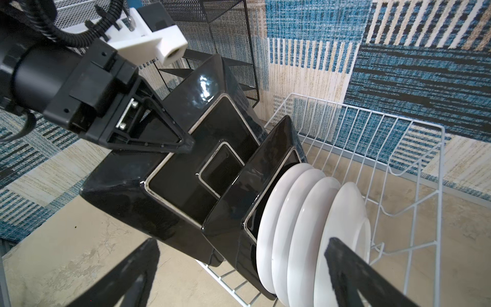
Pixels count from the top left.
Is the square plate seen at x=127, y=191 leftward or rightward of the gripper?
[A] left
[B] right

A

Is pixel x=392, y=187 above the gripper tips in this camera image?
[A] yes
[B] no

A

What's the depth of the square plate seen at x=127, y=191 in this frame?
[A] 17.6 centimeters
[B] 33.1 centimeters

A

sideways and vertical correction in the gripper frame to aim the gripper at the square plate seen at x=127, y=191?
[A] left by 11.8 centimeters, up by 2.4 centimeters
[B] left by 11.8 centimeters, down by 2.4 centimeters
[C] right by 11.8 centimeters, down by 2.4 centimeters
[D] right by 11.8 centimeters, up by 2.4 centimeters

B

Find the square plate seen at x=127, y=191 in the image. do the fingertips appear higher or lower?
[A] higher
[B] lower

B

